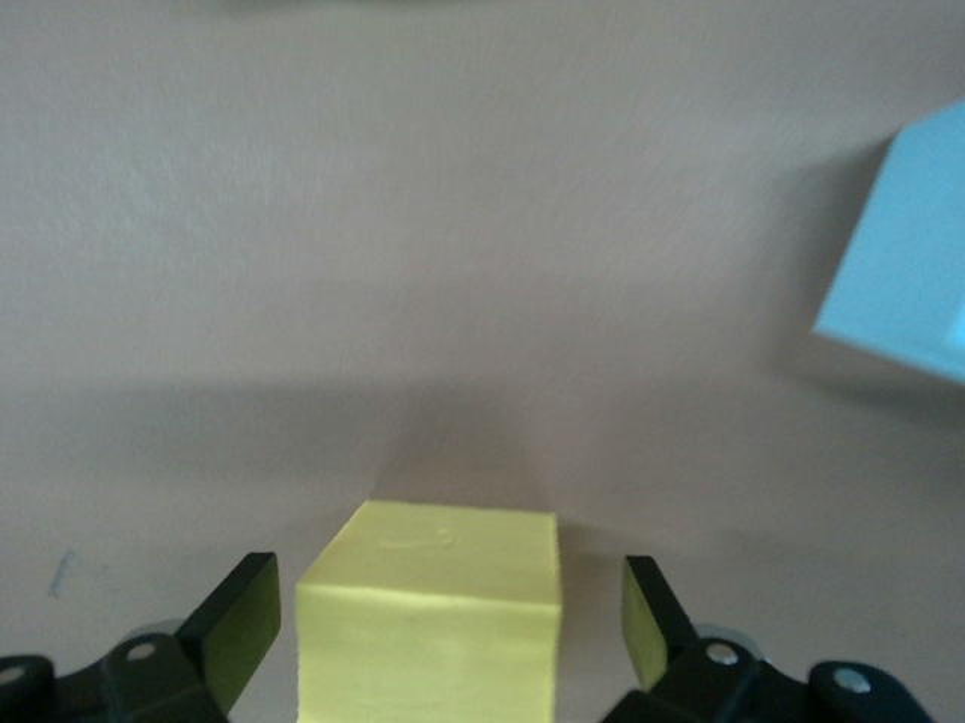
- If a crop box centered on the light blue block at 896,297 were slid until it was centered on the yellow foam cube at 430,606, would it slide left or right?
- Left.
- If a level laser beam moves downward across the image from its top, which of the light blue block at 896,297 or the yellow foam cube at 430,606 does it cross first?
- The light blue block.
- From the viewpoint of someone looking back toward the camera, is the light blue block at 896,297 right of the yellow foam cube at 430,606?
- No.
